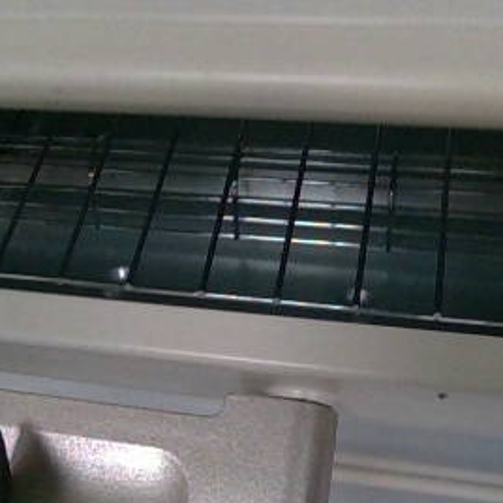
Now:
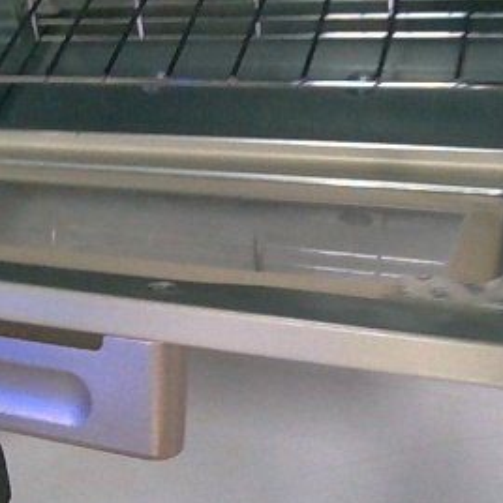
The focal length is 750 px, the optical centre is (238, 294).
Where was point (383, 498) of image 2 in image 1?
out of view
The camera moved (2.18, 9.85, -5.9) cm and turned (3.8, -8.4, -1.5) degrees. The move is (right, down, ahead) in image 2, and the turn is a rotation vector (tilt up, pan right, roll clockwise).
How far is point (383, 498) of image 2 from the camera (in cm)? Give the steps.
Match in image 1: out of view, so can't triangulate
Estimated depth ≈ 25.1 cm
